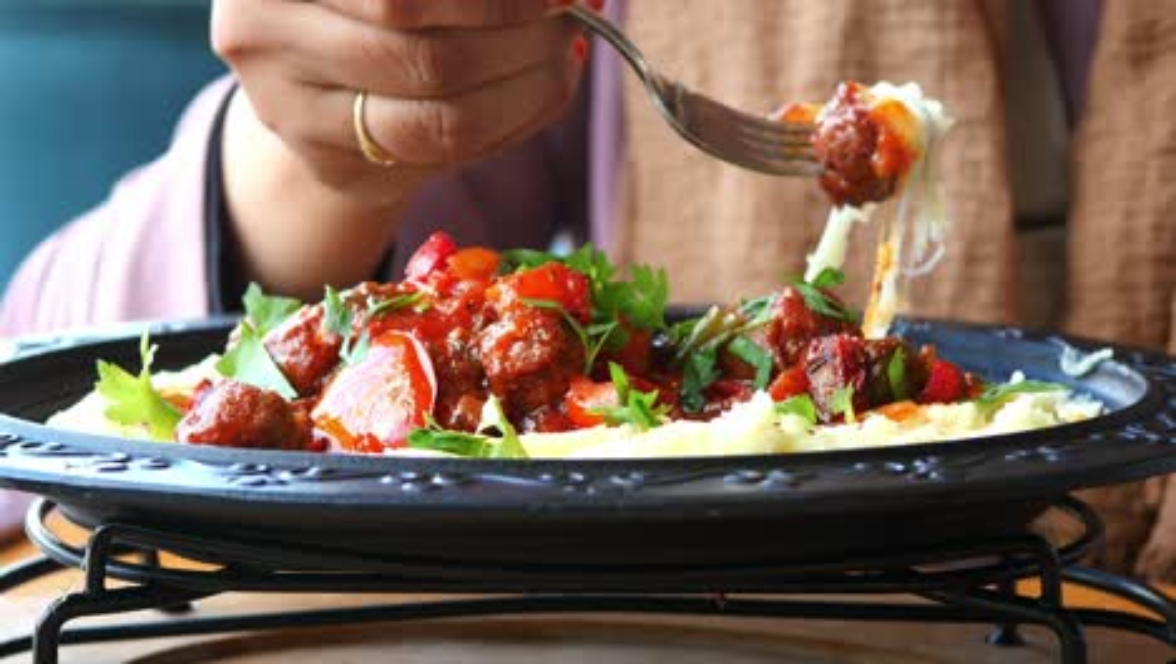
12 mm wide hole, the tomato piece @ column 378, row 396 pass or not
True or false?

False.

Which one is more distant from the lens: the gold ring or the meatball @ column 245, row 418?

Of the gold ring and the meatball @ column 245, row 418, the one sitting further away is the gold ring.

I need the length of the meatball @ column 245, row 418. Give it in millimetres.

Judging from the image, the meatball @ column 245, row 418 is about 26 mm long.

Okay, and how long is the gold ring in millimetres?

At full length, the gold ring measures close to 20 mm.

